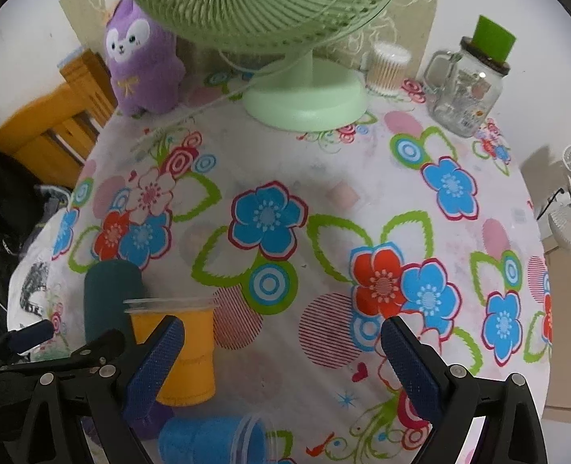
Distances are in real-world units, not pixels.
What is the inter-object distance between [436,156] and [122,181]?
0.42 m

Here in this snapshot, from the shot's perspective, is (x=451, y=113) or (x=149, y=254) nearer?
(x=149, y=254)

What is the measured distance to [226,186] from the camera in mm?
260

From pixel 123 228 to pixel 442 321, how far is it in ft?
1.18

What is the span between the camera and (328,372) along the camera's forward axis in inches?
7.18

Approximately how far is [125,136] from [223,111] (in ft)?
0.56

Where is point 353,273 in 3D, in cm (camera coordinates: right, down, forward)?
(6.1, 3.7, 21.5)

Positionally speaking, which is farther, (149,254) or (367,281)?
(149,254)

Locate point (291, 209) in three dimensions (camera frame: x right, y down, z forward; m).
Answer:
(0.006, -0.022, 0.243)

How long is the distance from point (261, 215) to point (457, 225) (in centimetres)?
21.6

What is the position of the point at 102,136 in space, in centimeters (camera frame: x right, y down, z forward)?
(-32.3, -17.6, 32.6)

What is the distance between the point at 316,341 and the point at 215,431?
0.11 meters

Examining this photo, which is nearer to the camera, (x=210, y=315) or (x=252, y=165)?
(x=210, y=315)

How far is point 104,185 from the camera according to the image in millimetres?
279

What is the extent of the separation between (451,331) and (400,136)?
9.34 inches

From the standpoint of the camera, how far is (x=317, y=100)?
0.28m

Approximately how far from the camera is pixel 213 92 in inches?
13.13

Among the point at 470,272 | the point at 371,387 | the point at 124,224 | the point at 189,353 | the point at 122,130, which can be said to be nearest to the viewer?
the point at 189,353

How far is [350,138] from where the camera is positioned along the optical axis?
278 millimetres

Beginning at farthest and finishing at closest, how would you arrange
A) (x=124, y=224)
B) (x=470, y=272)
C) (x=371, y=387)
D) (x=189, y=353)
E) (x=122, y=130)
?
(x=122, y=130) > (x=124, y=224) > (x=470, y=272) > (x=371, y=387) > (x=189, y=353)

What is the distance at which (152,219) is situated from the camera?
0.822 feet

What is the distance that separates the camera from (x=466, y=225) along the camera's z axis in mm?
226

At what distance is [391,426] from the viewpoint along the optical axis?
0.511 ft
